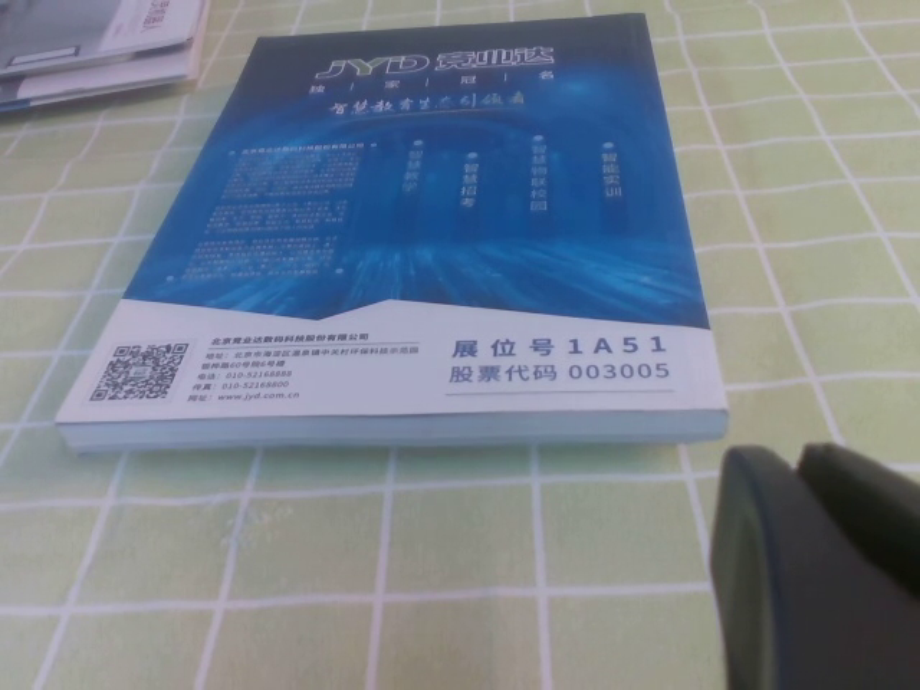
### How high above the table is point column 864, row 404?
approx. 0 centimeters

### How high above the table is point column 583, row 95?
approx. 3 centimeters

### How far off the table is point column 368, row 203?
approx. 3 centimeters

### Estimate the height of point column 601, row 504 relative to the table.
approx. 0 centimeters

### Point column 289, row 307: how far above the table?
approx. 3 centimeters

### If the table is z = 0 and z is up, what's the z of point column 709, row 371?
approx. 3 centimeters

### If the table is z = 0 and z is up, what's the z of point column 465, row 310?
approx. 3 centimeters

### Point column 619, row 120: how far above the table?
approx. 3 centimeters

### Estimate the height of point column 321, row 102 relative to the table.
approx. 3 centimeters

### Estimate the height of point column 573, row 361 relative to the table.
approx. 3 centimeters

